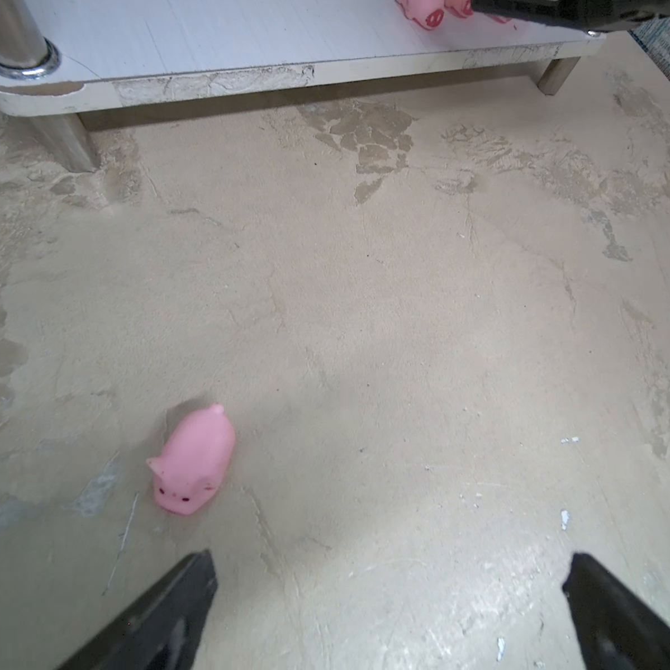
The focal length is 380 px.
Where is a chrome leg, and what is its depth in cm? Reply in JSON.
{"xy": [63, 135], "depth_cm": 22.1}
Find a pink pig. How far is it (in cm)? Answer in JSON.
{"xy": [190, 466], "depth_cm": 17.7}
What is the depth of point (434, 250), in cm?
29.9
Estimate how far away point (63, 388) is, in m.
0.197
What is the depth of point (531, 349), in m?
0.288
